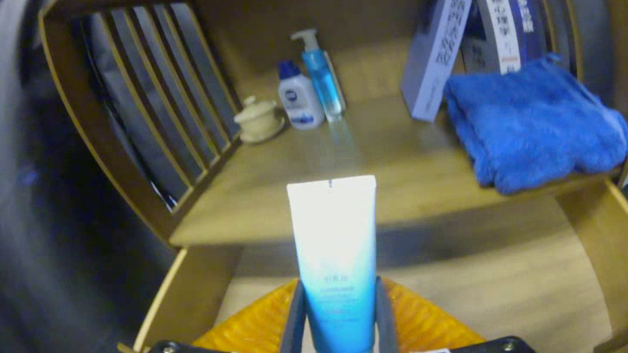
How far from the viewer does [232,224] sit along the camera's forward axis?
308 millimetres

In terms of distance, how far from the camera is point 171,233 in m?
0.330

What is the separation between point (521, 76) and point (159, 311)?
0.521 metres

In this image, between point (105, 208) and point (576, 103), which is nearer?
point (576, 103)

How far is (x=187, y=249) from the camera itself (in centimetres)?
32.4

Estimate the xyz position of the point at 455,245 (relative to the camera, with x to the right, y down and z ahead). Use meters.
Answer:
(0.177, 0.101, 0.317)

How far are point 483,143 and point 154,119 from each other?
1.274 feet

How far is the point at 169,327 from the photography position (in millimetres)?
250

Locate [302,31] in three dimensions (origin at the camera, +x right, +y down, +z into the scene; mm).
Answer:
(-25, -275, 414)

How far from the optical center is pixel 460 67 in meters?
0.424

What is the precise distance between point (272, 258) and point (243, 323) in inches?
12.49

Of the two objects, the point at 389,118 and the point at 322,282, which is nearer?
the point at 322,282

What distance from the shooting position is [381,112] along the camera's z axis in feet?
1.475

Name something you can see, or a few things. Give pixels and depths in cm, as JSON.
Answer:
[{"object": "open drawer", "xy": [515, 278], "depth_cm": 24.2}, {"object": "small pot", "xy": [259, 119], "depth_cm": 46.7}, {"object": "blue towel", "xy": [533, 122], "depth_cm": 18.5}, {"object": "countertop", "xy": [299, 175], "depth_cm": 35.7}, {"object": "tube", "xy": [335, 275], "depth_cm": 11.2}]

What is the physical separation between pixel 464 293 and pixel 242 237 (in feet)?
0.833

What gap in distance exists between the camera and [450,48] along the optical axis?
289 mm

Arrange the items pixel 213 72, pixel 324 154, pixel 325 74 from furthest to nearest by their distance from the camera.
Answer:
pixel 213 72 → pixel 325 74 → pixel 324 154

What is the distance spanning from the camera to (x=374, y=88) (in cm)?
50.5
